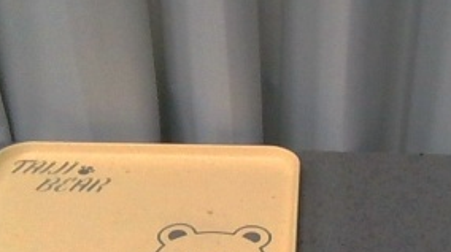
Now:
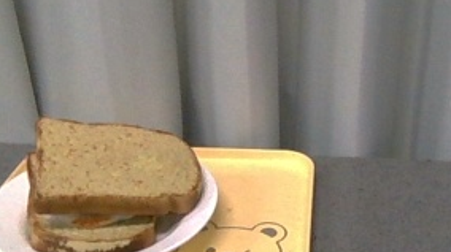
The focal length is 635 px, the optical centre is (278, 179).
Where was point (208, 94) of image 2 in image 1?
[186, 87]
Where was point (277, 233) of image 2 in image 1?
[260, 238]
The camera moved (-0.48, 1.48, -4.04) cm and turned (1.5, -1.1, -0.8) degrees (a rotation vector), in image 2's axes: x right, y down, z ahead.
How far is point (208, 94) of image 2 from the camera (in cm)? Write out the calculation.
Same point in image 1: (186, 87)
Lens distortion: small
With the camera's turn undone = (186, 87) rotated by (-1.5, 1.1, 0.8) degrees = (200, 103)
Parallax in y = 103 - 94 = 9 px, too small to triangulate
Depth by eye ~ 71.0 cm
